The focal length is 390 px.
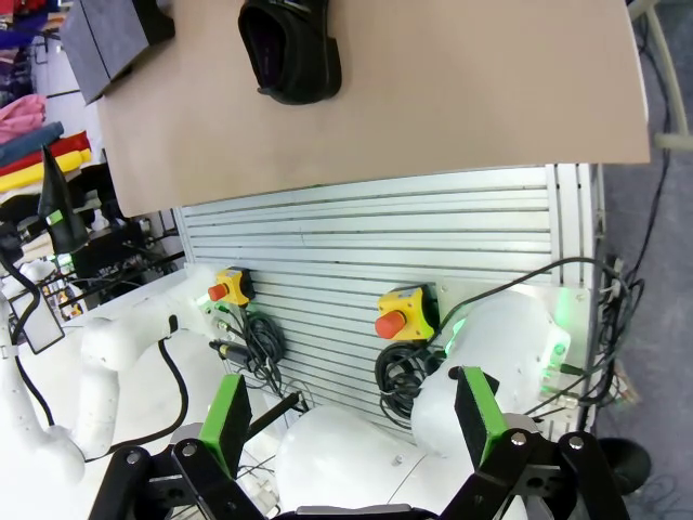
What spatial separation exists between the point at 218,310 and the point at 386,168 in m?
0.716

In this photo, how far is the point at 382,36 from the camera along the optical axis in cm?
38.8

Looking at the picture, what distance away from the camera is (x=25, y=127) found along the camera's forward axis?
1516 millimetres

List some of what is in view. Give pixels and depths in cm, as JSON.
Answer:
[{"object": "shoe", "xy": [290, 49], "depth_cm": 37.6}]

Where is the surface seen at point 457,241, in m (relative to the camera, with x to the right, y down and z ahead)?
(0.168, -0.042, 0.581)

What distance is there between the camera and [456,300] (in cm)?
61.5

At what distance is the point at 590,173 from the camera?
428mm

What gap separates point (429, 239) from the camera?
611mm

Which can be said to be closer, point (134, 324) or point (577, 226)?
point (577, 226)

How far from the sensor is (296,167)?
0.540 metres

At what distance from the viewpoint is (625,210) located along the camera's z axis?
980 mm

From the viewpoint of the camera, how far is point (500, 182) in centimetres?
50.6

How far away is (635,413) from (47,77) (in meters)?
5.849

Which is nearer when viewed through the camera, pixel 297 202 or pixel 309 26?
pixel 309 26

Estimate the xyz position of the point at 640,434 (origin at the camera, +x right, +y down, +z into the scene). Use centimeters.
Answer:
(115.2, 65.1, 113.5)

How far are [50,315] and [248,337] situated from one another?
642mm

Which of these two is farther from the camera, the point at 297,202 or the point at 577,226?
the point at 297,202

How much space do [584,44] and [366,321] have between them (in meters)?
0.611
